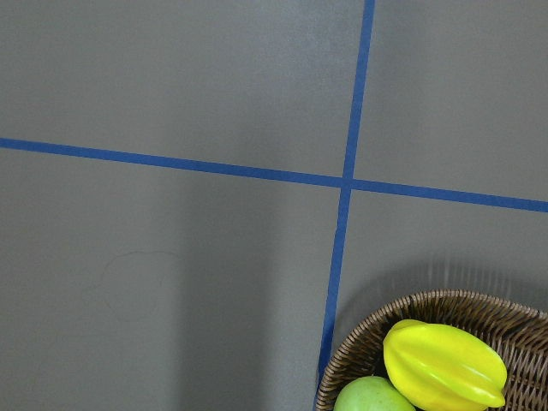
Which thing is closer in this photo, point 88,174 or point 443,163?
point 443,163

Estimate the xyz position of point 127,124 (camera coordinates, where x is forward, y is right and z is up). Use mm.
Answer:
(404, -150, 81)

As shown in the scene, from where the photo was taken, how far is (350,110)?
38.7cm

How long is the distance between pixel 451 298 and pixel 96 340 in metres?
0.340

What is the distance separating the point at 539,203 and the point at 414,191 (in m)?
0.115

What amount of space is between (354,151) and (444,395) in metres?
0.222

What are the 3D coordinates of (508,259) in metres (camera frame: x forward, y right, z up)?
(0.370, 0.220, -0.052)

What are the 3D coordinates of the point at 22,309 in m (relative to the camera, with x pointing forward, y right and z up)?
(0.404, -0.258, -0.108)

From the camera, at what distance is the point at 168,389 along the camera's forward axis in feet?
1.277

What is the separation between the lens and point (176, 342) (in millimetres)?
391

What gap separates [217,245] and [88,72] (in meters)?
0.224

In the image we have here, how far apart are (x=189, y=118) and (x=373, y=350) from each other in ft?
0.931

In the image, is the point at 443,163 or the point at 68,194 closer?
the point at 443,163

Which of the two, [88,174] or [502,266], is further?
[88,174]

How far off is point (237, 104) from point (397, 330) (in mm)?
255

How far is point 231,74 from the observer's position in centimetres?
39.7

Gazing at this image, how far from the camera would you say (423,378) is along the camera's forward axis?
0.301 m

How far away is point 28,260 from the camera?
15.98 inches

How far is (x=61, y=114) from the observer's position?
409 mm

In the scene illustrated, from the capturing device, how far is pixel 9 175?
0.411m

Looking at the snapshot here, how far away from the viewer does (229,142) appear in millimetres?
395
